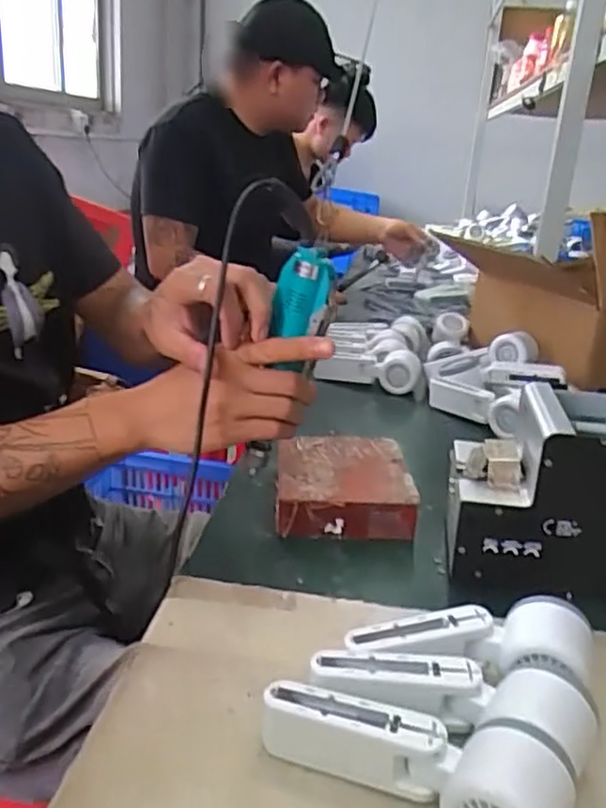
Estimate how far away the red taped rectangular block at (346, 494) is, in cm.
68.8
